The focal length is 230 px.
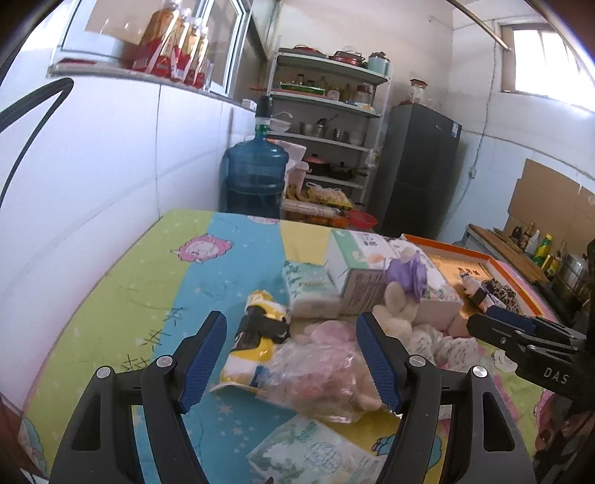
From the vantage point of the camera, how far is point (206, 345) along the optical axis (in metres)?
0.09

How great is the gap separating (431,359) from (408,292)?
0.07 metres

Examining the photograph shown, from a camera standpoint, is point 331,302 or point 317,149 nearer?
point 331,302

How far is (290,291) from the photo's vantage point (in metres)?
0.23

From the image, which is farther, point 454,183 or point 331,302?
point 454,183

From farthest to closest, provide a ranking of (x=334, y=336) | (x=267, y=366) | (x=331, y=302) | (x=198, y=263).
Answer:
(x=198, y=263)
(x=331, y=302)
(x=334, y=336)
(x=267, y=366)

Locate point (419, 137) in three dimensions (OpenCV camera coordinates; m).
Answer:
(1.056, -0.985, 1.530)

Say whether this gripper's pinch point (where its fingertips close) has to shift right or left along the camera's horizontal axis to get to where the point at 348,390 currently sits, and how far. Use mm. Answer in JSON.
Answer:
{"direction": "right", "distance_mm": 35}

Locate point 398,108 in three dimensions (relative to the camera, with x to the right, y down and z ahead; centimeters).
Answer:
(98.1, -136.7, 166.4)

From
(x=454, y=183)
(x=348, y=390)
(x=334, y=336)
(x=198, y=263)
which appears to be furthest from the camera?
(x=454, y=183)

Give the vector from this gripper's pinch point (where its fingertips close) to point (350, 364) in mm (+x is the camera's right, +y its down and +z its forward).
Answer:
(37, 37, 5)

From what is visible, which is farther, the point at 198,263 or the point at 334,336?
the point at 198,263

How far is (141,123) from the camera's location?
27.1 cm

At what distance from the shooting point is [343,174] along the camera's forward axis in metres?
1.96

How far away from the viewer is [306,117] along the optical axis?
6.298 ft

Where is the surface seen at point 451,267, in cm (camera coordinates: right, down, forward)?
(32.7, 2.6, 39.2)

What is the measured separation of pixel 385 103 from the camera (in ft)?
5.00

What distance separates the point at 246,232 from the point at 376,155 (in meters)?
1.81

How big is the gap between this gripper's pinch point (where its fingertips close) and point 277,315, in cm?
7.6

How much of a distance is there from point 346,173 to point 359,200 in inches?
11.43

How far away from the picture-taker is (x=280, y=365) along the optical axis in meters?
0.14

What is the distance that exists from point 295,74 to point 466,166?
1.85m

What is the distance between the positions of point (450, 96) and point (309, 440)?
3.00 meters

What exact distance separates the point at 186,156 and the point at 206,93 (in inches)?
8.16

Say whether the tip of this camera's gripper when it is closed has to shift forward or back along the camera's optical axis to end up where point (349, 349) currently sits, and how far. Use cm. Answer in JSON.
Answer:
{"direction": "forward", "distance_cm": 4.1}

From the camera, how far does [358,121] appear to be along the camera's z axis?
6.353 ft

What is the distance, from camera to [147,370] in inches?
2.47
